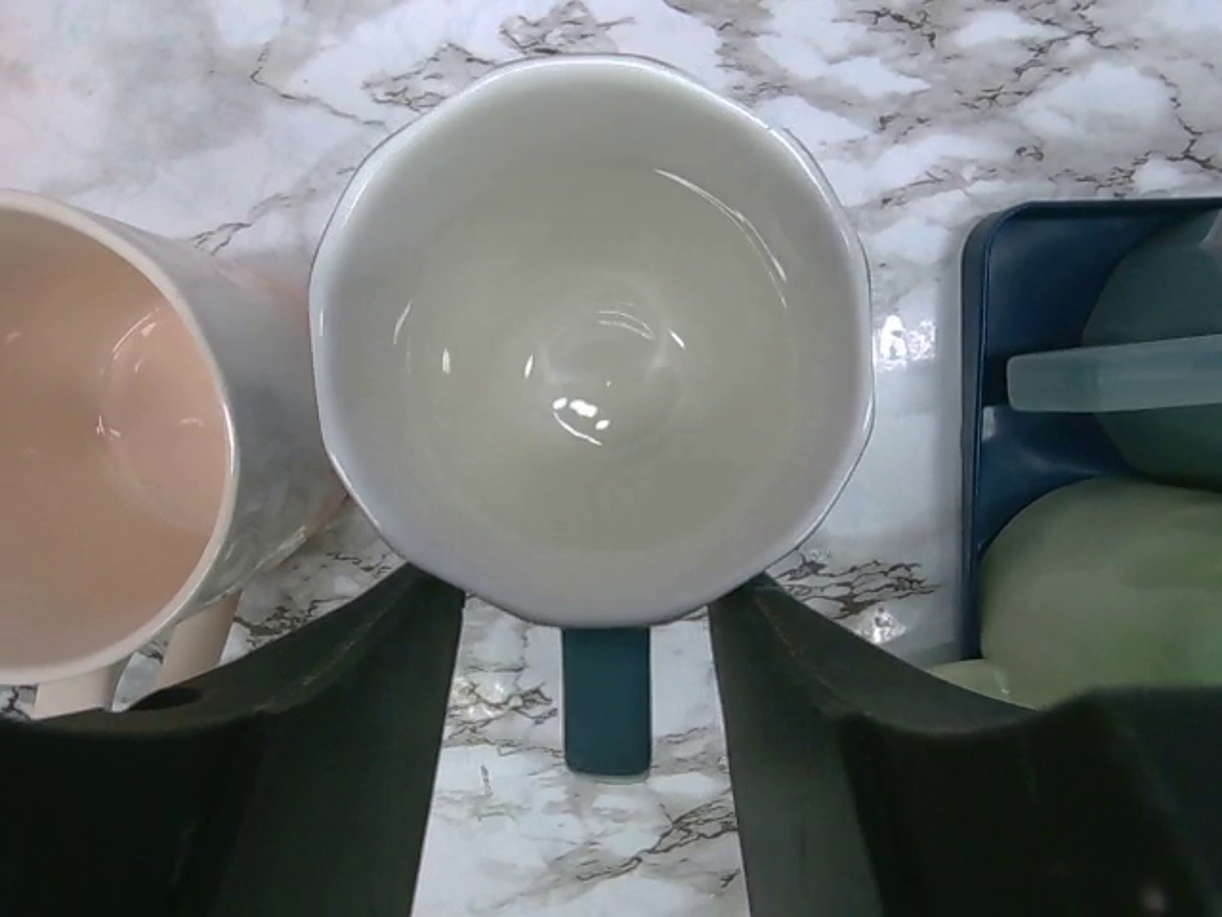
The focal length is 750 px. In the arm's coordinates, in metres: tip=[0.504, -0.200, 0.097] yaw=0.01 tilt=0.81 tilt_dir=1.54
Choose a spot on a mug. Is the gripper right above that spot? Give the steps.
Mug: pixel (592, 285)
Spot straight below the gripper: (584, 561)
Gap right in the picture ~ 0.002 m
Gap up in the picture ~ 0.051 m
Picture right, in the arm's axes = (cos(yaw), sin(yaw)) = (cos(0.01), sin(0.01)) = (1.000, 0.010)
Picture up, in the arm's axes = (-sin(yaw), cos(yaw)) = (-0.010, 1.000)
Move = gap right * picture right + gap up * picture up = 0.002 * (1.000, 0.010) + 0.051 * (-0.010, 1.000) = (0.001, 0.051) m
Target = tip + move = (0.504, -0.200) + (0.001, 0.051) = (0.505, -0.149) m
Length of the move = sqrt(0.001**2 + 0.051**2) = 0.051 m
Lined up (within 0.02 m)? 0.051 >= 0.02, so no
